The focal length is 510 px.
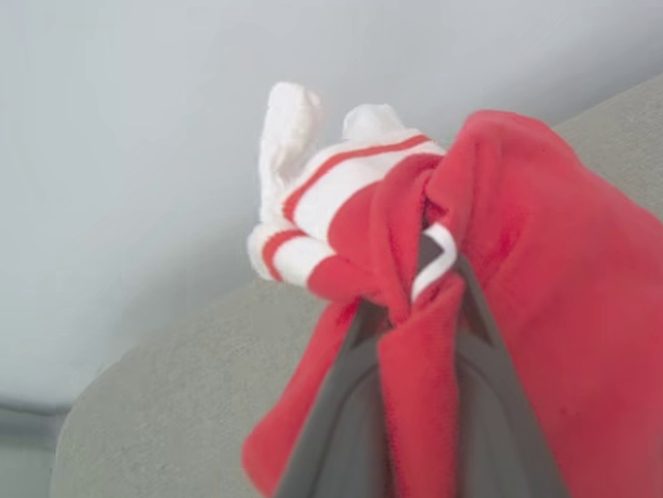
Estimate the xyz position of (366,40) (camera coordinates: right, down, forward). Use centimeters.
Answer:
(3.2, -18.9, 45.3)

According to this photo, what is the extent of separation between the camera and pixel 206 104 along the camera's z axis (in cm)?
47.4

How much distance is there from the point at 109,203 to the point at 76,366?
32.1 centimetres

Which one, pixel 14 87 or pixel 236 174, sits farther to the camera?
pixel 236 174

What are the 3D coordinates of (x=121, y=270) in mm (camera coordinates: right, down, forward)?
(-227, 22, 623)

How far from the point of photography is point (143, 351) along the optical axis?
473mm

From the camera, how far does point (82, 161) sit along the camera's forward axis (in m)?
0.49

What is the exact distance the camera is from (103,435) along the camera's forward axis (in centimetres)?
44.8

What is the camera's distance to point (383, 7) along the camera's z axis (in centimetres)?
43.1

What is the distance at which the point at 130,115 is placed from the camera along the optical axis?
46.7 centimetres

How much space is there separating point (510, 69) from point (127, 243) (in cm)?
45.1

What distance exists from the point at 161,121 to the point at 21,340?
0.37 metres

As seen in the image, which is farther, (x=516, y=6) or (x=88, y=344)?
(x=88, y=344)

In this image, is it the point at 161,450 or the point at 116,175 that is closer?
the point at 161,450

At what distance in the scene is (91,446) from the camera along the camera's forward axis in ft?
1.47

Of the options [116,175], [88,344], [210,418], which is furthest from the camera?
[88,344]

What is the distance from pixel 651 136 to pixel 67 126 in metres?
0.48

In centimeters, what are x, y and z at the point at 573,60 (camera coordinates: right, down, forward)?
(27.5, -21.9, 52.7)

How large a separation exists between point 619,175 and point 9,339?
688 millimetres

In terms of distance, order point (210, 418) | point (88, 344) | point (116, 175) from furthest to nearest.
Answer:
point (88, 344) → point (116, 175) → point (210, 418)

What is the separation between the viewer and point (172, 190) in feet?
1.80

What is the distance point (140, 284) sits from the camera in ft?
2.14

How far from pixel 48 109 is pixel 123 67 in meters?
0.07
